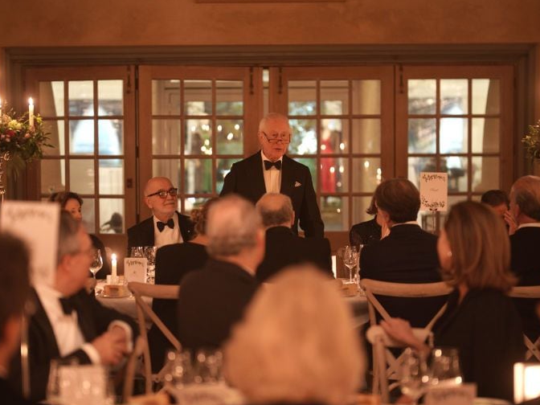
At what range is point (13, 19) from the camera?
9944mm

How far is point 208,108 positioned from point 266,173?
8.31 feet

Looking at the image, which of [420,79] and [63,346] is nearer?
[63,346]

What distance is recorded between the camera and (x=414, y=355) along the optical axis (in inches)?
125

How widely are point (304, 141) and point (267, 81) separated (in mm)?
704

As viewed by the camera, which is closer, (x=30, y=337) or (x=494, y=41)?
(x=30, y=337)

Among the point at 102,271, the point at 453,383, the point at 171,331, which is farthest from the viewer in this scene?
the point at 102,271

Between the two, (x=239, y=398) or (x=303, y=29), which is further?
(x=303, y=29)

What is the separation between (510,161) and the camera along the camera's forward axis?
33.4 ft

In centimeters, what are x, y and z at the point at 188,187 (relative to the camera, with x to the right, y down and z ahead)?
(-81, -15, 1016)

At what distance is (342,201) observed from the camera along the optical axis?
10233 mm

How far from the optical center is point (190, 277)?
3.83 meters

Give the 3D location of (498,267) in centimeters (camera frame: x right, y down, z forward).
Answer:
(84, 24, 379)

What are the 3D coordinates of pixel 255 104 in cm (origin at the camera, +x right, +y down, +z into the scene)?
(-15, -96, 1008)

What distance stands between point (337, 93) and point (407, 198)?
491 centimetres

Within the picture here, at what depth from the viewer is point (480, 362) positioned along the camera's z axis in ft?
12.2

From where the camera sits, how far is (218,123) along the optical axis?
33.3ft

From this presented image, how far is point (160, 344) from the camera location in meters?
5.44

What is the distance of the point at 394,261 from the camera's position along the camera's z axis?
5281 millimetres

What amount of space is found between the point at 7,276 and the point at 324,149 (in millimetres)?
8132

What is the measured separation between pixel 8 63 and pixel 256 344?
872 centimetres

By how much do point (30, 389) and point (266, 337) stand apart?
65.9 inches

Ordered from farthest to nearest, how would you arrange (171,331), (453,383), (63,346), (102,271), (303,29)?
(303,29), (102,271), (171,331), (63,346), (453,383)
